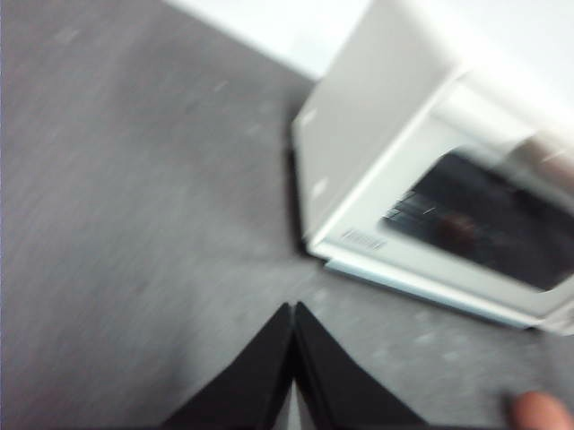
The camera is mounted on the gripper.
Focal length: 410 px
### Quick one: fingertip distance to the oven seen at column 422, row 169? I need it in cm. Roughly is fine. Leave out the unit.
21

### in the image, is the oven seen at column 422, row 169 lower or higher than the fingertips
higher

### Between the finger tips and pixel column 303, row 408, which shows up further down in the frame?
pixel column 303, row 408

